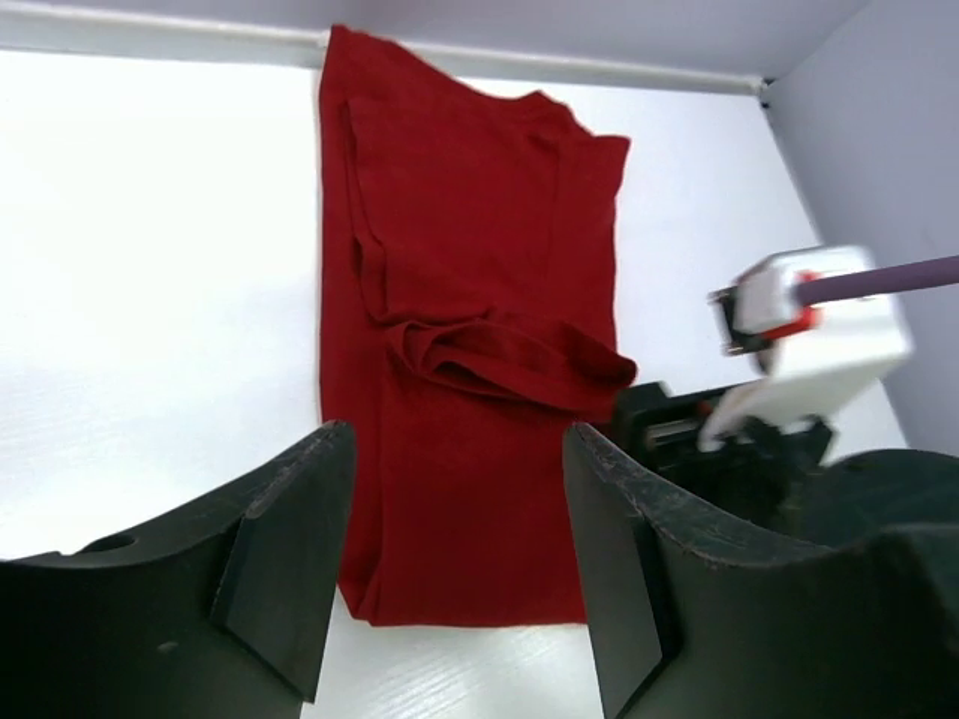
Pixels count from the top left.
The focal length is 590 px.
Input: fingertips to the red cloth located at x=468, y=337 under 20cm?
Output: no
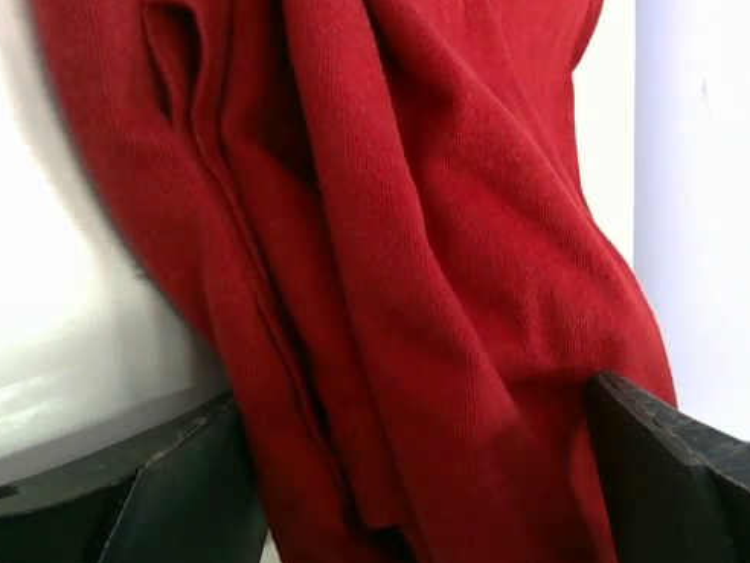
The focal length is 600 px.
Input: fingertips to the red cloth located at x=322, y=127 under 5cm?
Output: no
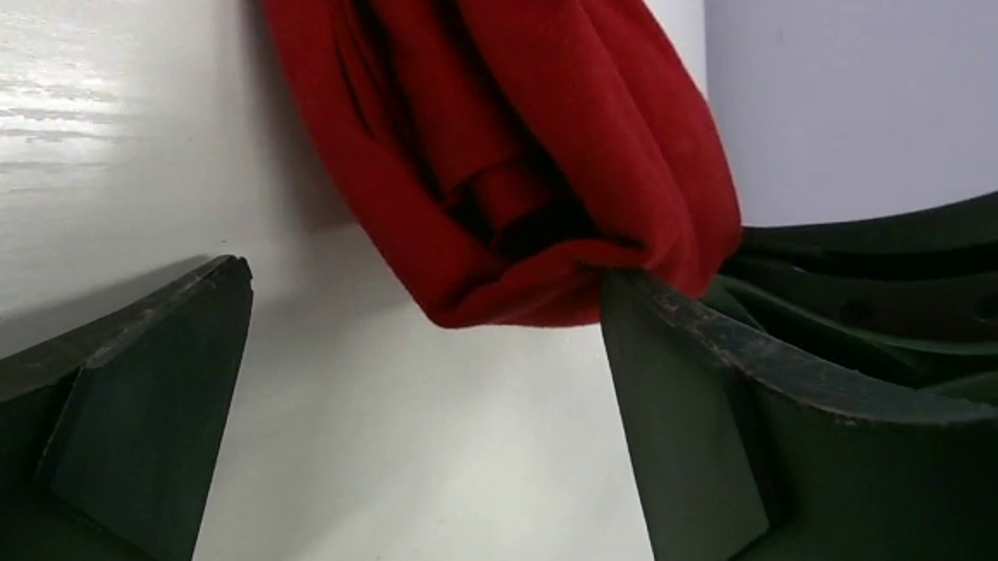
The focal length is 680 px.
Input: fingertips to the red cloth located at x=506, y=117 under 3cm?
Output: no
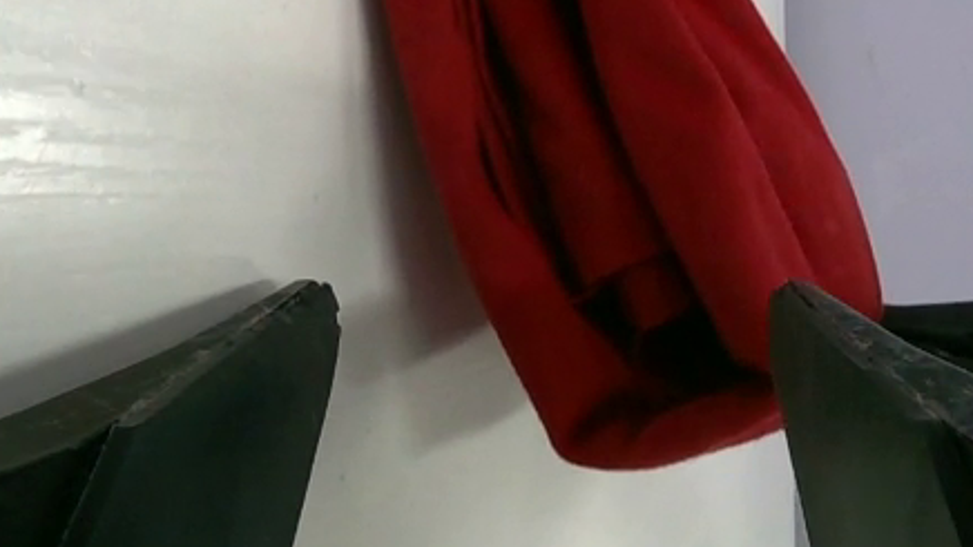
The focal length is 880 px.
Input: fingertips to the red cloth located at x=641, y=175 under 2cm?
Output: no
